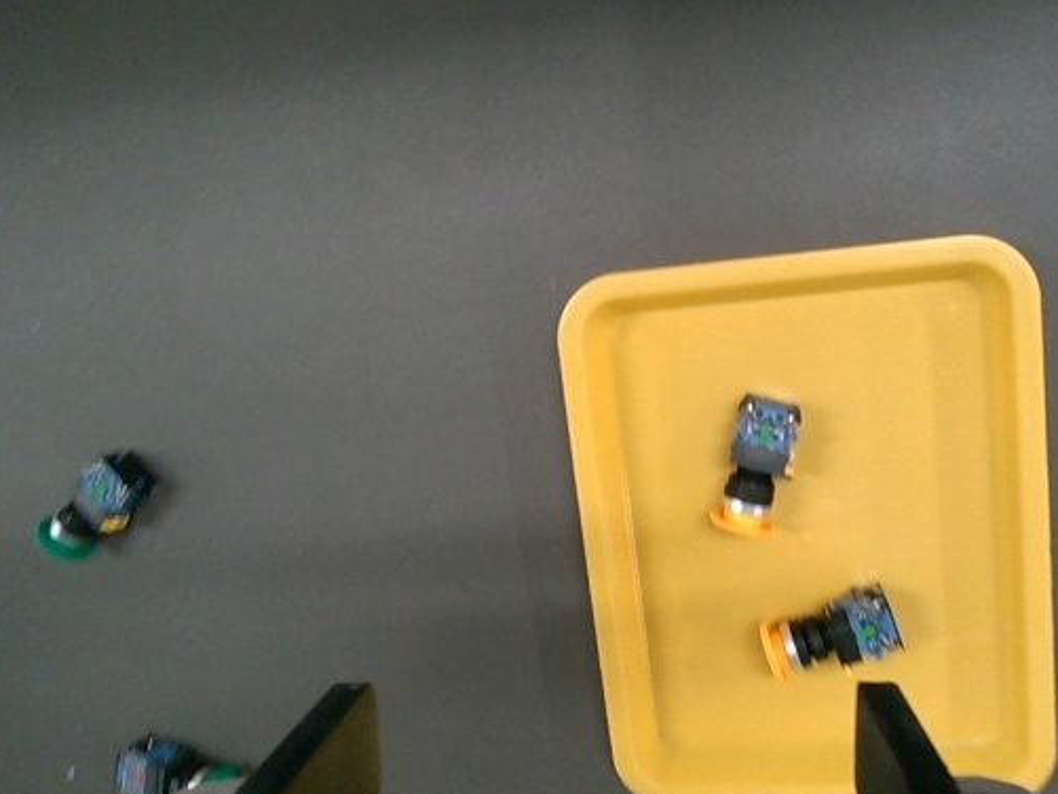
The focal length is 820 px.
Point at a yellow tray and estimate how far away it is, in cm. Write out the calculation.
Position in the image: (904, 347)
Edges: (586, 550), (1047, 508)
Span in pixels = sqrt((1047 - 586)^2 + (550 - 508)^2) = 463 px
True span: about 26.5 cm
Distance from the camera = focal length * true span / span in pixels = 820 * 26.5 / 463 = 46.9 cm
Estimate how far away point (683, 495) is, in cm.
51.0
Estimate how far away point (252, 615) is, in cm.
57.7
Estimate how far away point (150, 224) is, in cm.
54.1
